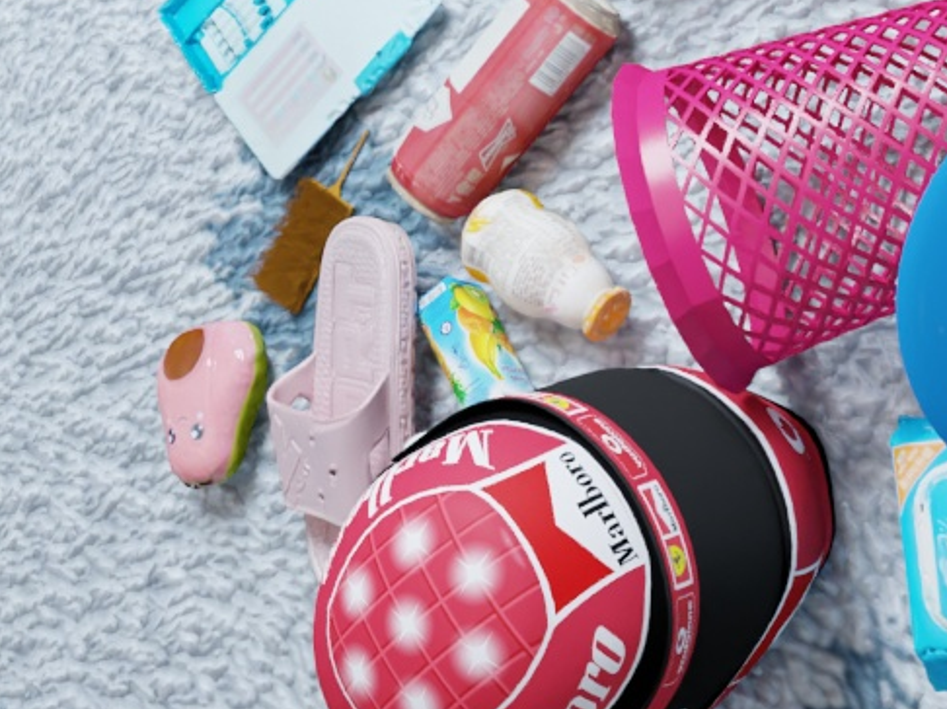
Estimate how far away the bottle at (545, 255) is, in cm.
106.3
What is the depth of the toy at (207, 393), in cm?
118.5
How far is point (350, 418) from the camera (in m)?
1.068
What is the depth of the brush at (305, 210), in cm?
119.5
